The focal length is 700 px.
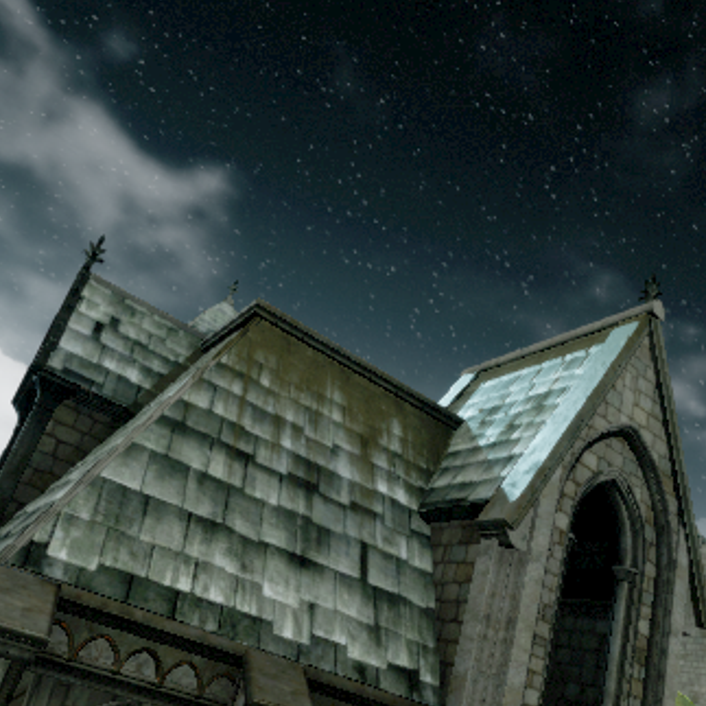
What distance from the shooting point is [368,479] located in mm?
12479

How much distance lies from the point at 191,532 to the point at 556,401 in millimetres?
7274

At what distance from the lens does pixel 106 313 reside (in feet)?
47.2

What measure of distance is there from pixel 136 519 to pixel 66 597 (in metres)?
1.50

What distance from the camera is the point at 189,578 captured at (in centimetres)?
898

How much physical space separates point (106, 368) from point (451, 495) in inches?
273

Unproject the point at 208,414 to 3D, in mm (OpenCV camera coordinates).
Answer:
(-2289, 1040, 11040)

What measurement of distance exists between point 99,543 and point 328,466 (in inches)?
177

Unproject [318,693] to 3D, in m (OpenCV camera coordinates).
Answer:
(-0.48, 4.70, 9.13)

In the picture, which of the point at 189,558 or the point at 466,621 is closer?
the point at 189,558

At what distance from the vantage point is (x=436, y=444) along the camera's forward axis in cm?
1455

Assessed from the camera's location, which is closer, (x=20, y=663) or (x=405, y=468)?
(x=20, y=663)

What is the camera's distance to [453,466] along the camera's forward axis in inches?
533

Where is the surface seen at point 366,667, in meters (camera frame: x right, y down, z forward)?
(0.19, 4.66, 9.83)

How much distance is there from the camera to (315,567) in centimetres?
1044

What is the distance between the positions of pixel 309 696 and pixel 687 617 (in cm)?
786

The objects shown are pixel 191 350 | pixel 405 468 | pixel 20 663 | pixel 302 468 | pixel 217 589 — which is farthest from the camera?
pixel 191 350

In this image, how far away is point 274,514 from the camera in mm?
10574

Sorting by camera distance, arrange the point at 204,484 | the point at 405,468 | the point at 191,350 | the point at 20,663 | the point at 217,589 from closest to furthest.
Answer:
the point at 20,663
the point at 217,589
the point at 204,484
the point at 405,468
the point at 191,350

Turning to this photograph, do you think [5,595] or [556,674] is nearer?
[5,595]

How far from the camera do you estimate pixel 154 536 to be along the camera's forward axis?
9.04 metres

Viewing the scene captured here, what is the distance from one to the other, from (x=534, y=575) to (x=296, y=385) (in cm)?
531

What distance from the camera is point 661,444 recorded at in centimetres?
1332
